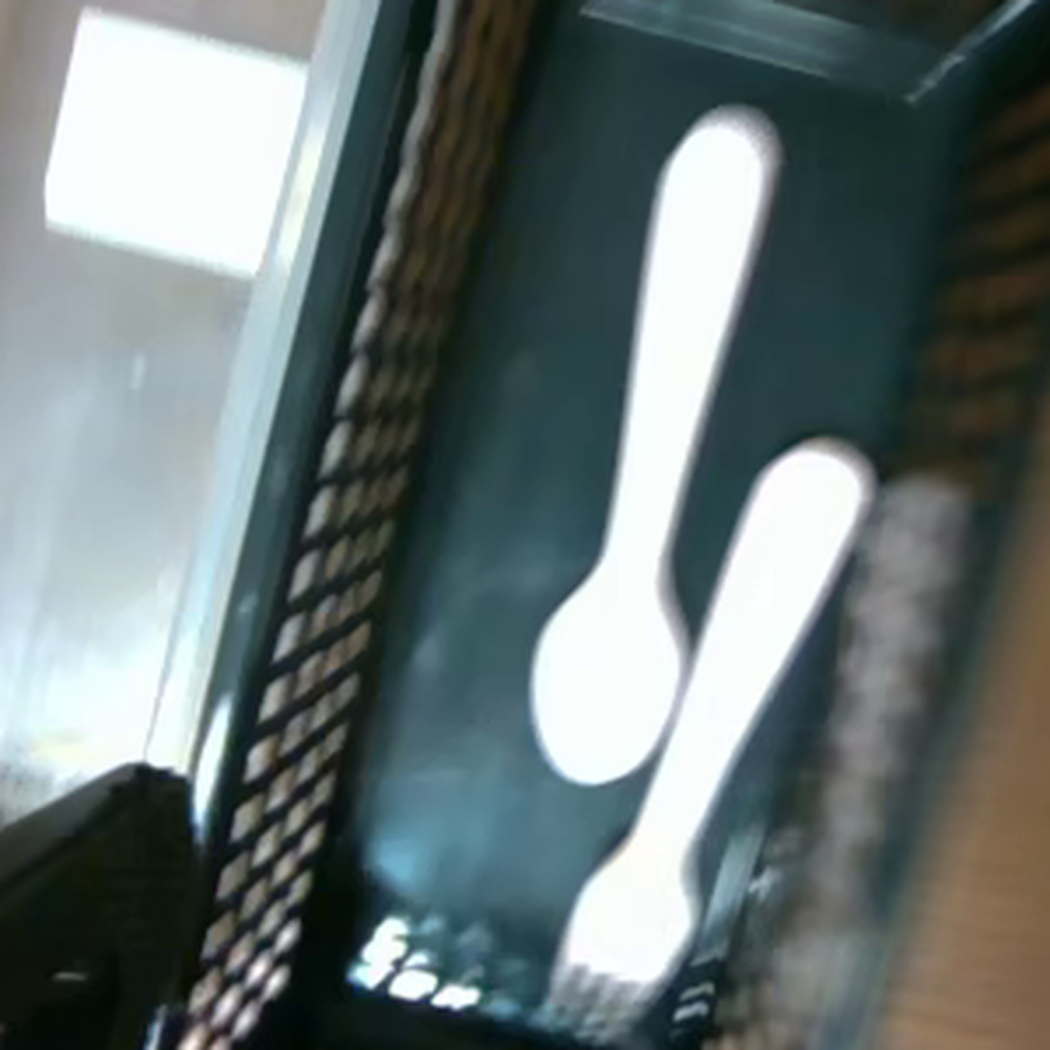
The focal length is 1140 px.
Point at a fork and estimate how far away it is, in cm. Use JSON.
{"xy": [635, 915], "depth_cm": 27.7}
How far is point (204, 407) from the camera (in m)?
0.276
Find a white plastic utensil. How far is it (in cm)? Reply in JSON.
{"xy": [610, 645], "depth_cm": 27.3}
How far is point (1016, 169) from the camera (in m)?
0.222
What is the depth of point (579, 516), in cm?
27.2
